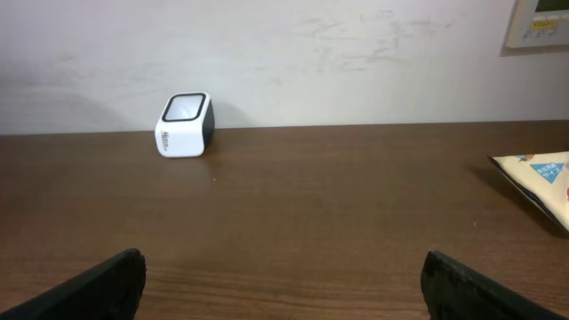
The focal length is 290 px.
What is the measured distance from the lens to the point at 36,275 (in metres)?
0.320

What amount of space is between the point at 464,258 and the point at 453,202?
0.320ft

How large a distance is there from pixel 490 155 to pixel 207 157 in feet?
1.586

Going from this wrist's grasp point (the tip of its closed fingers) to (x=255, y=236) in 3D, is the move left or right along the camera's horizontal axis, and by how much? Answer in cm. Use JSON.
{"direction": "left", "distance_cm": 3.1}

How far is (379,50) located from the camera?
1.783 ft

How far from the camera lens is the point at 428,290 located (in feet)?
0.299

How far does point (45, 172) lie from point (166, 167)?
23.7 centimetres

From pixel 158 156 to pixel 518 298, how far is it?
0.574 metres

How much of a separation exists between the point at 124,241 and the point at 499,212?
464 millimetres

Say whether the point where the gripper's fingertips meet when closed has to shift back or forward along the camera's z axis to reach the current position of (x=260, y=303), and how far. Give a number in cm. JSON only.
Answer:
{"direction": "forward", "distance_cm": 17.4}

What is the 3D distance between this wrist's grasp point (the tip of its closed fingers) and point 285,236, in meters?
0.254

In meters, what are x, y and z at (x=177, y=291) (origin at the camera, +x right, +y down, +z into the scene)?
(-0.105, 0.132, 0.288)

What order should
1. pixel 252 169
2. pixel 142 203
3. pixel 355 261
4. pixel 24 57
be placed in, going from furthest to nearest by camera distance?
pixel 24 57 → pixel 252 169 → pixel 142 203 → pixel 355 261

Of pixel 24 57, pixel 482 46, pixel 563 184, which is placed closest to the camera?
pixel 563 184

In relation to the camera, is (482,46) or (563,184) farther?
(482,46)

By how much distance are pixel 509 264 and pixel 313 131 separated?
39.2cm

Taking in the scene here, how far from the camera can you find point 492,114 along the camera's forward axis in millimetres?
579

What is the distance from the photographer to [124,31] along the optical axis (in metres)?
0.576

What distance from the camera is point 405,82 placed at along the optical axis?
1.856ft

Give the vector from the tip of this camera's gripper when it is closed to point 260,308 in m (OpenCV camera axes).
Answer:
(-0.019, 0.103, 0.171)

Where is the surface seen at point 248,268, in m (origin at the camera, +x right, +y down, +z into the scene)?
(-0.036, 0.116, 0.306)

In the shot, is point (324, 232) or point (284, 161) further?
point (284, 161)

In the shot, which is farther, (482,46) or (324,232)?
(482,46)

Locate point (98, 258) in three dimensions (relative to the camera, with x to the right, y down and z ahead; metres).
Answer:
(-0.216, 0.116, 0.336)

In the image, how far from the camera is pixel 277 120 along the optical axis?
63.3 cm

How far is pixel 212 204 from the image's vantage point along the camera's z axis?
41.0 centimetres

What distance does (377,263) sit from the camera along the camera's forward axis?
0.298 m
